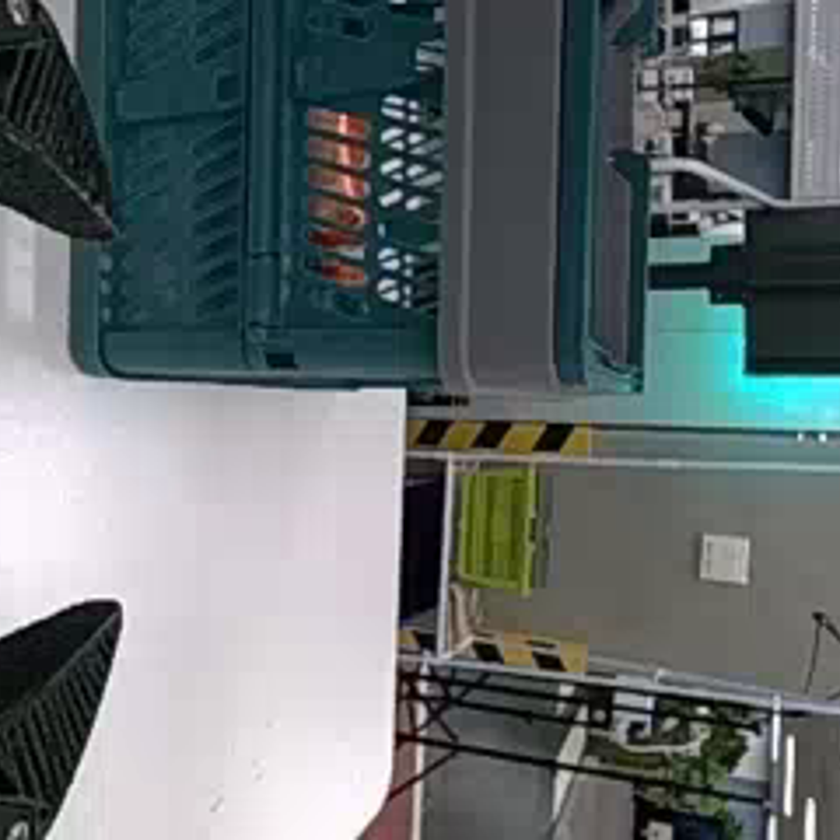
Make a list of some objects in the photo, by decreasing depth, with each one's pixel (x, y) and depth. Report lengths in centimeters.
1. green plastic crate: [498, 523], 198.7 cm
2. teal plastic basket: [278, 166], 33.3 cm

